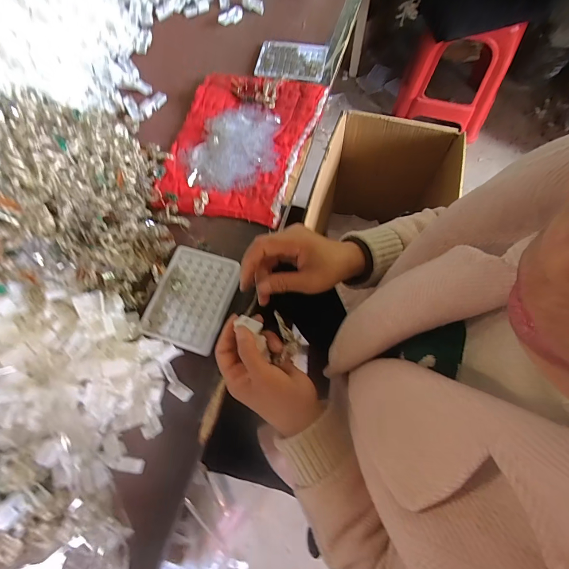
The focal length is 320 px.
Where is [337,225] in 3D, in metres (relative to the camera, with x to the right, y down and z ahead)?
(0.199, -0.221, 1.187)

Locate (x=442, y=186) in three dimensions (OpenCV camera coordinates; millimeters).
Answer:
(472, -294, 947)

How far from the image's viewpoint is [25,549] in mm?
324

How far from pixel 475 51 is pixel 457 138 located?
2.616 feet

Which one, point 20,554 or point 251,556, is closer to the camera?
point 20,554

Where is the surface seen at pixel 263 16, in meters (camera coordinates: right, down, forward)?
(-0.046, -0.573, 0.674)

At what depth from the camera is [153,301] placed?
0.419m

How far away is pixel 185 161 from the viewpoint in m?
0.526

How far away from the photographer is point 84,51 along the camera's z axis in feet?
1.973

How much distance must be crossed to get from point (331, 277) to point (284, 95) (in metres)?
0.408

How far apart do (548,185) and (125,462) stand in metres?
0.488

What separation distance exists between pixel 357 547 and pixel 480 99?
61.39 inches

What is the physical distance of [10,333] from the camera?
1.170 ft

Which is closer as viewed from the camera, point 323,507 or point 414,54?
point 323,507

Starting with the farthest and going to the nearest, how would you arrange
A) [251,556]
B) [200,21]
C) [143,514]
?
[251,556] → [200,21] → [143,514]

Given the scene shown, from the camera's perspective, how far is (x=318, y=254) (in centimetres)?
33.3

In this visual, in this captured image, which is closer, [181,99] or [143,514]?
[143,514]

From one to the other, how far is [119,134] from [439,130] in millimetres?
751

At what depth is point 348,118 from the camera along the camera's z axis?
847 mm

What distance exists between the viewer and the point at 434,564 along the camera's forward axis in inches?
7.24

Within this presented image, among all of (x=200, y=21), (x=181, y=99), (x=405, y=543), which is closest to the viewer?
(x=405, y=543)

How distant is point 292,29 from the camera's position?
724mm

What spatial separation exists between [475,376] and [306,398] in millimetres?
151
